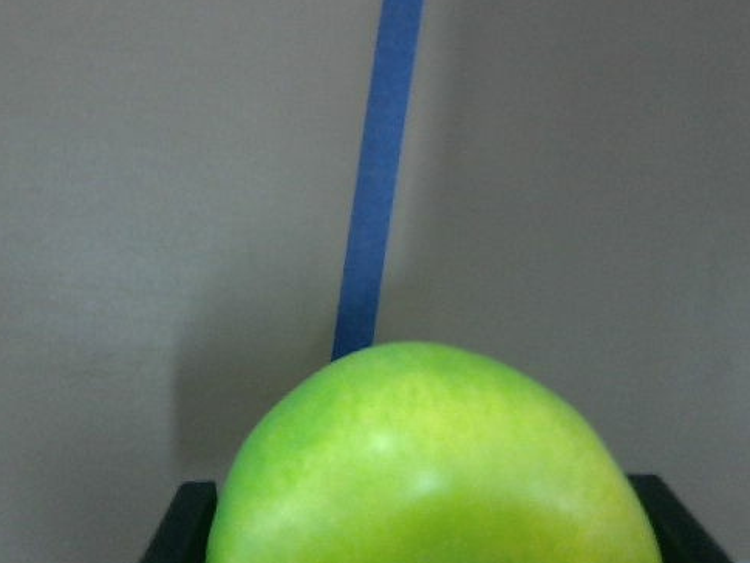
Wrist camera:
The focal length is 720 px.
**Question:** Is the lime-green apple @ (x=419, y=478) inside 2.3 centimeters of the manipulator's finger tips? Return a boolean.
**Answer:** false

